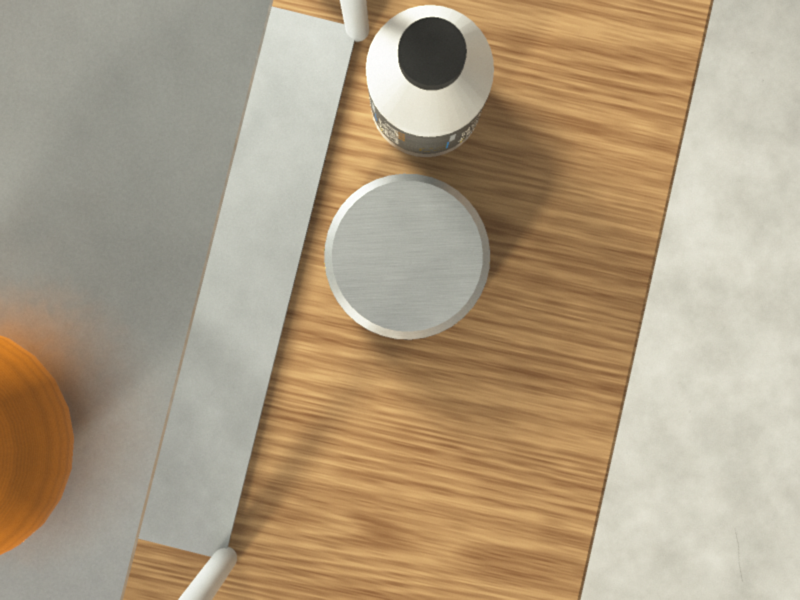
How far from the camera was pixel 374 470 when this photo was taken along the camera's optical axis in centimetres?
71.5

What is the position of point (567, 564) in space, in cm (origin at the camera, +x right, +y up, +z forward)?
(8.9, -14.1, 71.5)

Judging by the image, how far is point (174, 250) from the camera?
15.40 inches

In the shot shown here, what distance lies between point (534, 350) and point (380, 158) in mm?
132

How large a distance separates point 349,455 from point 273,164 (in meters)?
0.16

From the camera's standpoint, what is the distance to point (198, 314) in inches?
27.98

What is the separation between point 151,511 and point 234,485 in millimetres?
46

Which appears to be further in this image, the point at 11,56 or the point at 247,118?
the point at 247,118

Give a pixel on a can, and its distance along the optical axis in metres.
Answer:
(407, 256), 0.681 metres

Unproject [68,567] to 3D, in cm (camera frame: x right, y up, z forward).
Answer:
(-9.7, -7.8, 39.0)

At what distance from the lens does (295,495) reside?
71.5 cm

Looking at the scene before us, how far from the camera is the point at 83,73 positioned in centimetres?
39.2

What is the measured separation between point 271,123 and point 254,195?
0.04 meters

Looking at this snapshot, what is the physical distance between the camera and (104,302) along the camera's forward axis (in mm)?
391

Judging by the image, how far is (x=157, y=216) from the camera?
39.1 cm

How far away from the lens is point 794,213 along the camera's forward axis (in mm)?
1543
